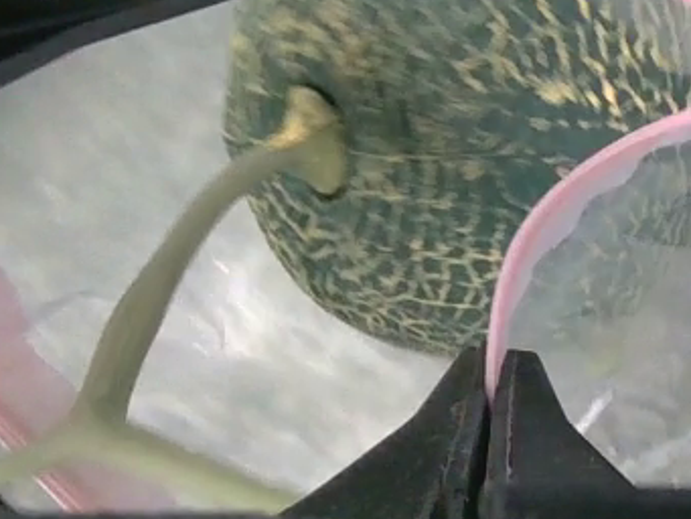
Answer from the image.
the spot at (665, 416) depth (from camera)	12.7 in.
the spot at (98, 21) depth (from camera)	5.2 in.
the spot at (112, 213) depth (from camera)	16.9 in.
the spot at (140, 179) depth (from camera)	16.7 in.
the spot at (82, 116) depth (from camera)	17.3 in.
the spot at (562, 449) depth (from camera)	3.7 in.
